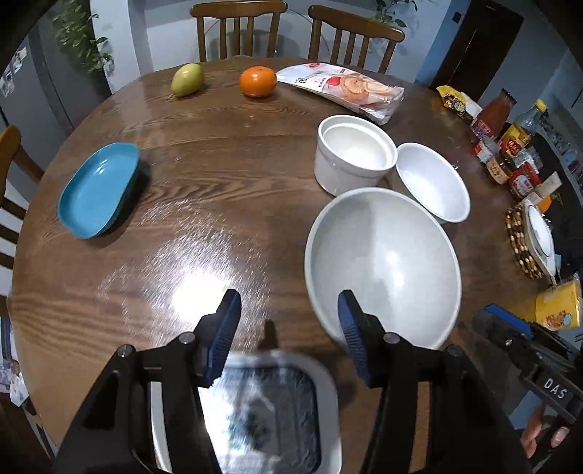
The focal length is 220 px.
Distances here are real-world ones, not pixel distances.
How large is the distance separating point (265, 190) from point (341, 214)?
9.4cm

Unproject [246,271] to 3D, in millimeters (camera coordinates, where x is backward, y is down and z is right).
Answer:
(-193, 29, -41)

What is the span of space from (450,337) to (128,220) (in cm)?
37.9

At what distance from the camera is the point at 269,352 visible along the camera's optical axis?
0.501 feet

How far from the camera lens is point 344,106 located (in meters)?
0.33

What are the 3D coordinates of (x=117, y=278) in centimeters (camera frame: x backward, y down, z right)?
(-16.9, 3.9, -17.3)

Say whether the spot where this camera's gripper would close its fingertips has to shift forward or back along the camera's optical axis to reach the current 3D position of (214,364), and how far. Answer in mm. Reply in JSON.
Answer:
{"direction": "back", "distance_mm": 59}

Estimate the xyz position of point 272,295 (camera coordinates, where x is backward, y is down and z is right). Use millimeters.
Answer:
(-187, 49, -17)

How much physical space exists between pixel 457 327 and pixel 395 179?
0.19 metres

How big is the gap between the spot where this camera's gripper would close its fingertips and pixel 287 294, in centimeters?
6.0

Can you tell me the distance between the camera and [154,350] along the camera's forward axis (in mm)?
71

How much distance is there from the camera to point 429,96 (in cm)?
46.0

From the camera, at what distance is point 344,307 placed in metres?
0.10

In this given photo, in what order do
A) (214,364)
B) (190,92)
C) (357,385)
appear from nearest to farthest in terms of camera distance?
(214,364)
(357,385)
(190,92)

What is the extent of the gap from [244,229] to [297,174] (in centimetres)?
9.1

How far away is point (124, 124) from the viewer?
264 mm

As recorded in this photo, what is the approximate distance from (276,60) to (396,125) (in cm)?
31.6

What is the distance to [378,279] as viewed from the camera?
20.0cm

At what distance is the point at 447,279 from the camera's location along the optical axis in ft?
0.53

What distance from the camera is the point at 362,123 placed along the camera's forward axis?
217 millimetres

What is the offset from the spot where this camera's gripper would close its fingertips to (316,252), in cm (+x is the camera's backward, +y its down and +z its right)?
(-2.8, -2.4, 1.7)

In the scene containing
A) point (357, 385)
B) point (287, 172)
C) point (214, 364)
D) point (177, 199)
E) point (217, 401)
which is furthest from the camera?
point (287, 172)

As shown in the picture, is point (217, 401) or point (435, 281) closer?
point (217, 401)

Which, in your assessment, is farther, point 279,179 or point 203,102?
point 203,102

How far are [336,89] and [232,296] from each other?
0.34m

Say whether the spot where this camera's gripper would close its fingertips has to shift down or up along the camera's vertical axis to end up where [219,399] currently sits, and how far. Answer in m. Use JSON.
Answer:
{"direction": "down", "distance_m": 0.092}
